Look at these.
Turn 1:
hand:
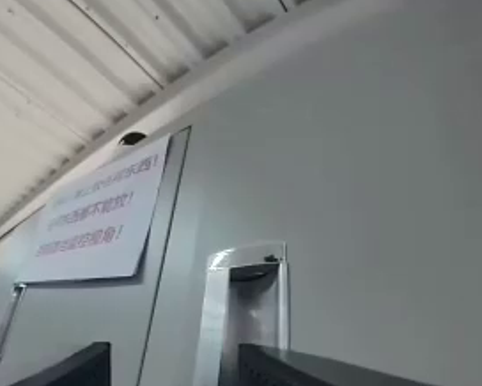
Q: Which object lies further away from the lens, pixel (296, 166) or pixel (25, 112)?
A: Pixel (25, 112) is farther.
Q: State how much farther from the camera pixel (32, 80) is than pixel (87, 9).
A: Just about 232 mm.
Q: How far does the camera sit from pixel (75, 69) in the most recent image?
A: Somewhere near 1222 mm.
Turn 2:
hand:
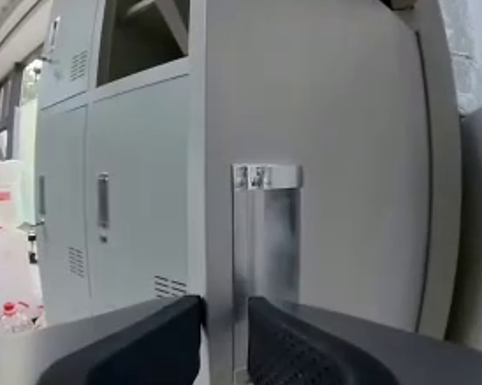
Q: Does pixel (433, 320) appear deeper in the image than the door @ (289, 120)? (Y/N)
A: Y.
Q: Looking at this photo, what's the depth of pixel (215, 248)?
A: Maybe 113 mm.
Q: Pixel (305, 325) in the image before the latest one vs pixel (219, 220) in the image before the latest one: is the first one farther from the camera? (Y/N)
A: N.
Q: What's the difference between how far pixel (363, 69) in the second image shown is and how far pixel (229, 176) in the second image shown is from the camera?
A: 38 mm more distance.
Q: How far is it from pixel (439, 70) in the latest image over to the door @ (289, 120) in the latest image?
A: I get 230 mm.
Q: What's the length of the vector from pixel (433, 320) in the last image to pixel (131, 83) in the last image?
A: About 559 mm.
